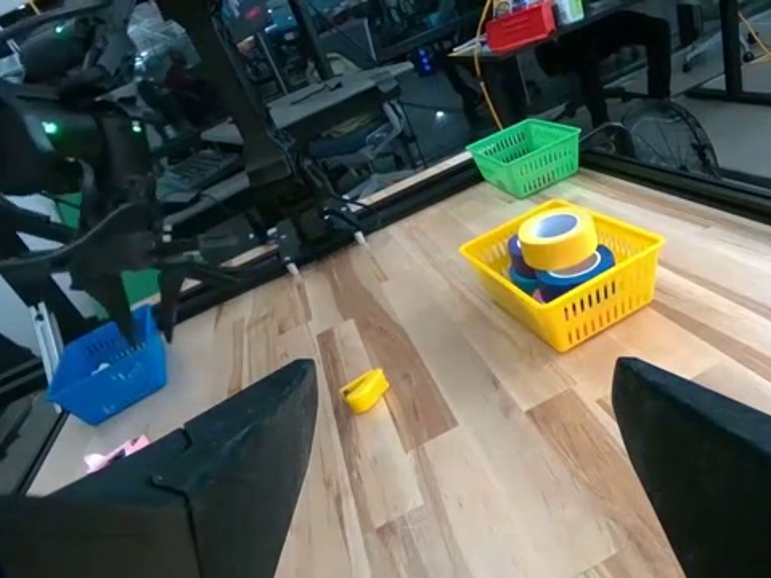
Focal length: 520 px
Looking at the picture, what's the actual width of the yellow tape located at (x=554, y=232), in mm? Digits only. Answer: 56
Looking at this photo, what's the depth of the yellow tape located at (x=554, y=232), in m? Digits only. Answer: 0.430
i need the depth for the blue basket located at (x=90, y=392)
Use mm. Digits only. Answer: 566
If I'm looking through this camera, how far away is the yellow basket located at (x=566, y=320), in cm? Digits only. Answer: 38.2
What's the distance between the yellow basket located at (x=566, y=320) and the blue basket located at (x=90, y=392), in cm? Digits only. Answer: 51.1
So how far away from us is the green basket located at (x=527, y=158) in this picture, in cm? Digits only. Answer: 66.3
